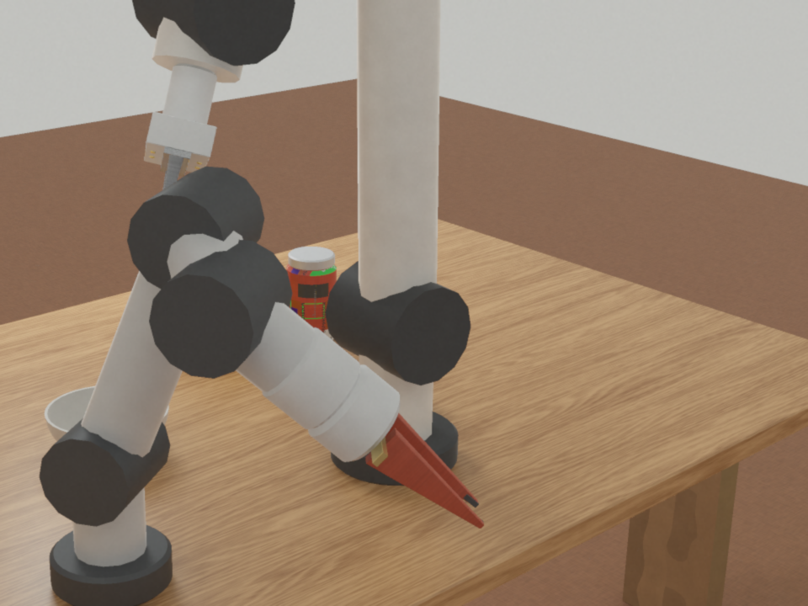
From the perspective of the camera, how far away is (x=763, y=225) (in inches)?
221.15

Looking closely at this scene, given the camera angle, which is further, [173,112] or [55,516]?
[55,516]

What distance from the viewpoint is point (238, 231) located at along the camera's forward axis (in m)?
1.200

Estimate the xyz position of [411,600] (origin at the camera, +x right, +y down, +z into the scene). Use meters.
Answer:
(0.007, 0.279, 1.352)

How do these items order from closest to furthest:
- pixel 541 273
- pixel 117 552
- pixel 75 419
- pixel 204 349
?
1. pixel 204 349
2. pixel 117 552
3. pixel 75 419
4. pixel 541 273

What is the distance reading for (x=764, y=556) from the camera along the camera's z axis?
3238 mm

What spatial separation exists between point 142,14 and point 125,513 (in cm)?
47.0

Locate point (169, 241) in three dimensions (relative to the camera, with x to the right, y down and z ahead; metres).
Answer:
(-0.192, -0.051, 1.181)

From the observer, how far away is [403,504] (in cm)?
152.7

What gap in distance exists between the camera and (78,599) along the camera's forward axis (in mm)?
1317

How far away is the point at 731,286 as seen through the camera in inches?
194.57

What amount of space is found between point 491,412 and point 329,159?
472.1cm

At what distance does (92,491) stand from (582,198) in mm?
4776

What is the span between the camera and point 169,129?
1288 mm

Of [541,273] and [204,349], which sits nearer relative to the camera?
[204,349]

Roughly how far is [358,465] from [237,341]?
48.1 cm

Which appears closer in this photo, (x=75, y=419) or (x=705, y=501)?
(x=75, y=419)

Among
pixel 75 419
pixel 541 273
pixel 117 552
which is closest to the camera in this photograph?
pixel 117 552

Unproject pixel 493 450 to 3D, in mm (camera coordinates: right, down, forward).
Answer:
(103, 169, 1653)

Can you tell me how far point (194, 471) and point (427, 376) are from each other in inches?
11.01

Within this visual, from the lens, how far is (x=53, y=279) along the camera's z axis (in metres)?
4.834

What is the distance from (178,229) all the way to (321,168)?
509.2cm

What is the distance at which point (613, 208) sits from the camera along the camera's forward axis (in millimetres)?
5790
